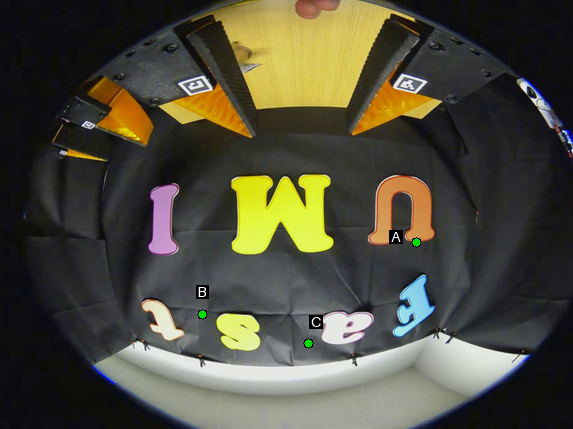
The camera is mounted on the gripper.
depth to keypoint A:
31.5 centimeters
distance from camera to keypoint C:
31.6 centimeters
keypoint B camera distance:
32.2 centimeters
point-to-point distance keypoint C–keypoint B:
23.9 centimeters
